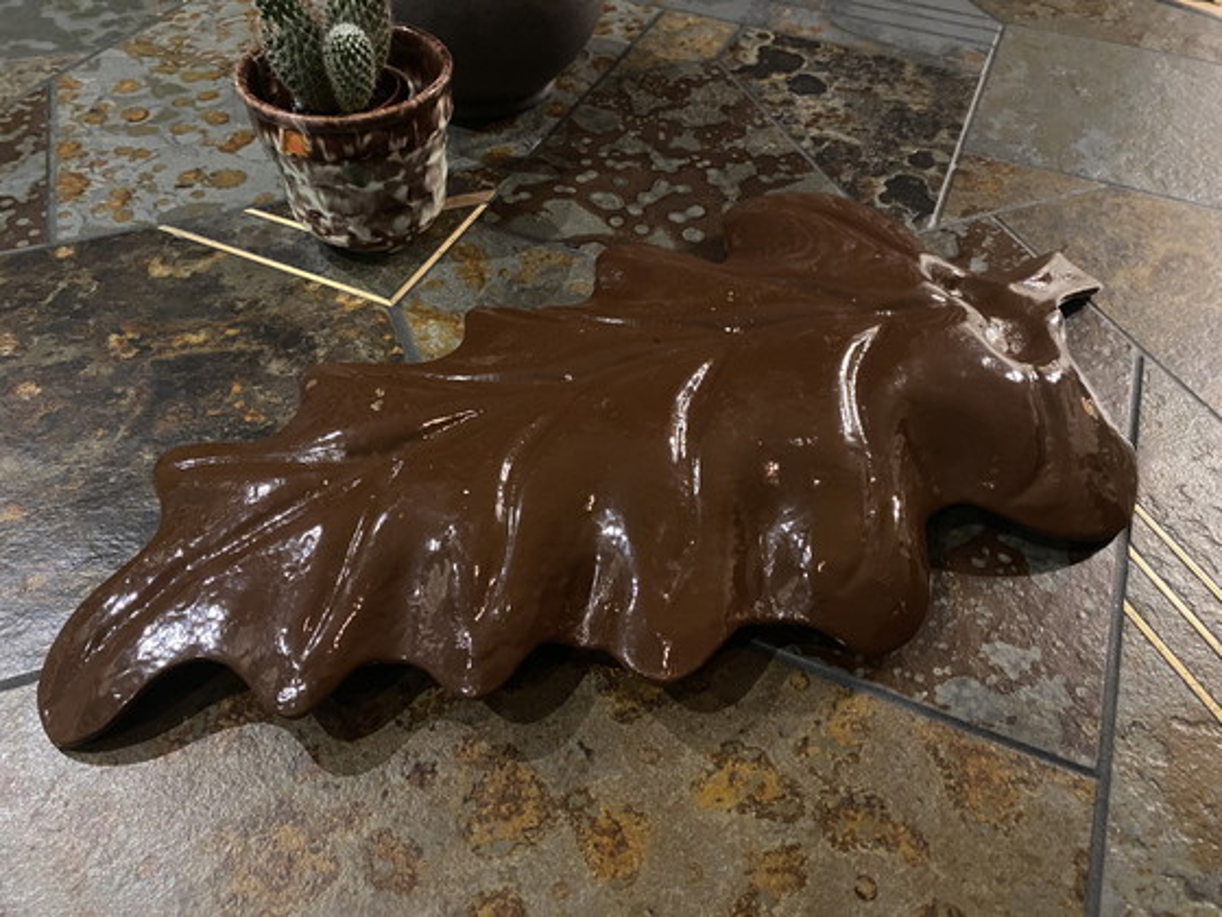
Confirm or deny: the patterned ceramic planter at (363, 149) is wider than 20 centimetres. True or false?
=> False
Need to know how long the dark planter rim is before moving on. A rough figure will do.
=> Roughly 8 centimetres
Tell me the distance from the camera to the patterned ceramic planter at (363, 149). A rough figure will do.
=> Roughly 61 centimetres
